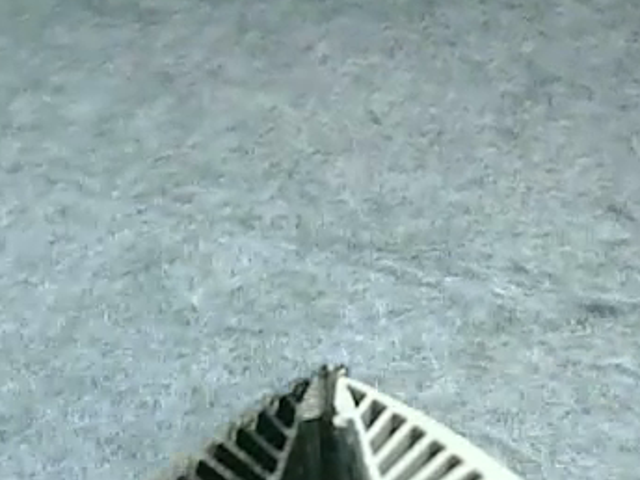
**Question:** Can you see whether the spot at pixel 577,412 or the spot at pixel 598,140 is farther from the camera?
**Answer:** spot at pixel 598,140

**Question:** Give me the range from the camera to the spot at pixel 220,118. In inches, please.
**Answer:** 11.6

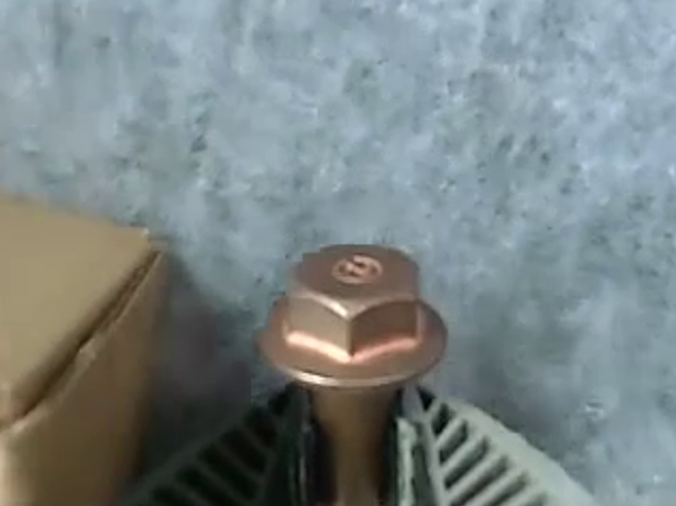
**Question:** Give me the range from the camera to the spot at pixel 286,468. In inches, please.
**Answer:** 4.7

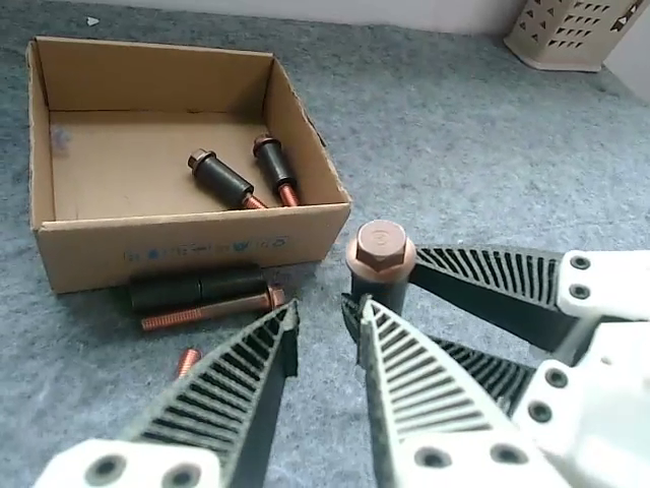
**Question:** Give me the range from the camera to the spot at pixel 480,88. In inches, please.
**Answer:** 19.7

